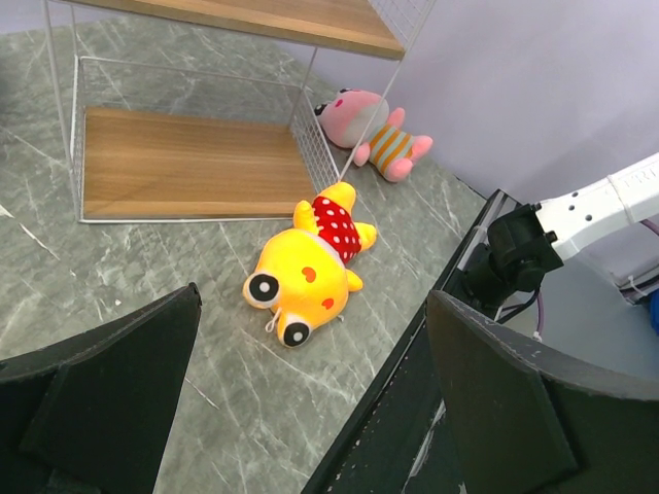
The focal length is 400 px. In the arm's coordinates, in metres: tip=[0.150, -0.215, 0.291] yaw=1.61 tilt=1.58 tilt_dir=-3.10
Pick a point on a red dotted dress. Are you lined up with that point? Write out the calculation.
Red dotted dress: pixel (335, 223)
Where the gripper would land if lowered vertically: (210, 462)
Offset right in the picture ≈ 0.088 m
Offset up in the picture ≈ 0.257 m
Picture right, in the arm's axes = (cos(yaw), sin(yaw)) = (cos(1.61), sin(1.61)) = (-0.039, 0.999)
Picture up, in the arm's axes = (-sin(yaw), cos(yaw)) = (-0.999, -0.039)
Move = offset right · picture right + offset up · picture up = 0.088 · (-0.039, 0.999) + 0.257 · (-0.999, -0.039) = (-0.260, 0.078) m
New position = tip + move = (0.150, -0.215) + (-0.260, 0.078) = (-0.110, -0.137) m
Distance to move = √((-0.260)² + 0.078²) = 0.271 m
Lined up (within 0.02 m)? 0.271 ≥ 0.02, so no
